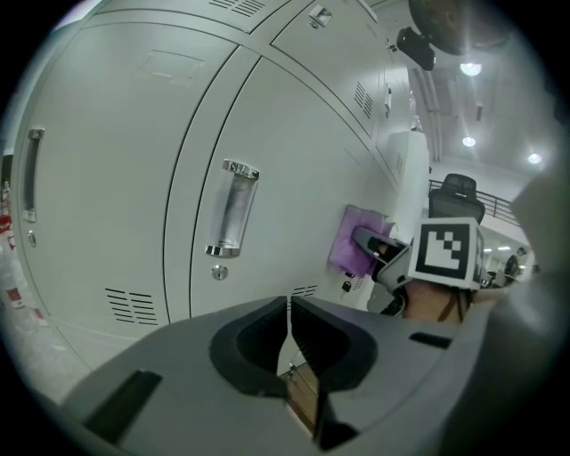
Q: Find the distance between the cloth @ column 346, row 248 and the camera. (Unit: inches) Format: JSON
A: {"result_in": 9.8}
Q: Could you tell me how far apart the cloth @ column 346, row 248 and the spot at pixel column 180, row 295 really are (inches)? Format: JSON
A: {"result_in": 11.0}
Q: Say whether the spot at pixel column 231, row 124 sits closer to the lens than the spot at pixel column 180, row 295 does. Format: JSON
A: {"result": true}
